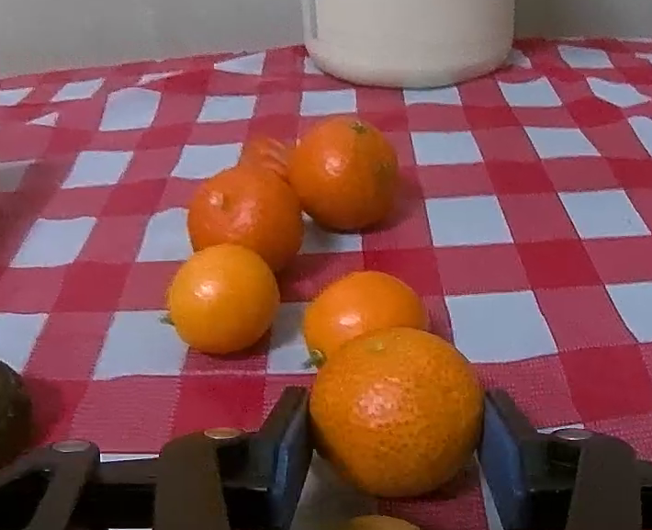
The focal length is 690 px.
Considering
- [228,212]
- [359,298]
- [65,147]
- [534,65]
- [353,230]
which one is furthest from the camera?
[534,65]

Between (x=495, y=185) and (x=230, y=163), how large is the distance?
0.119m

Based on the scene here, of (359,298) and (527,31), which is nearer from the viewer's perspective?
(359,298)

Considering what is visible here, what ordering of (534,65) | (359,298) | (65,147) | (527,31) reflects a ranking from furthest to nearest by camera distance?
(527,31), (534,65), (65,147), (359,298)

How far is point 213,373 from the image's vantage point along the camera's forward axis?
0.654ft

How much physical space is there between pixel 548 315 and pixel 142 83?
0.991 feet

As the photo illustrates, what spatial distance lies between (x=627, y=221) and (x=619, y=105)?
0.395 feet

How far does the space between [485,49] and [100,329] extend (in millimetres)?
261

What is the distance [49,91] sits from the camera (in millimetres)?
418

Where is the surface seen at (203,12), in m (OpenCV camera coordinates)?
(-0.092, -0.182, 0.475)

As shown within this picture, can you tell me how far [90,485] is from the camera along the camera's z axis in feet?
0.302

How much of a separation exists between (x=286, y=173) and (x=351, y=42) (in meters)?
0.134

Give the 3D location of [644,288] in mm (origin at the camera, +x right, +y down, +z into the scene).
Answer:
(106, 9, 213)

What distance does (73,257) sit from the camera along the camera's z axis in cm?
25.4

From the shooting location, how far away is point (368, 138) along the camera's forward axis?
0.245 metres

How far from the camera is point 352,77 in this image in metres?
0.376

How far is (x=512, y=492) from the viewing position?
103 mm

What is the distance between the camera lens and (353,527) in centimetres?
12.9

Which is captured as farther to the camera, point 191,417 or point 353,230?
point 353,230

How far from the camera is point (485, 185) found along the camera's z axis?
0.279 m

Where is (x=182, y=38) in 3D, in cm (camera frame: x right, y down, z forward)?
(-10.9, -16.7, 48.6)

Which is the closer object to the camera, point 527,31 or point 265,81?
point 265,81

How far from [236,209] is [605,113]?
0.214 metres
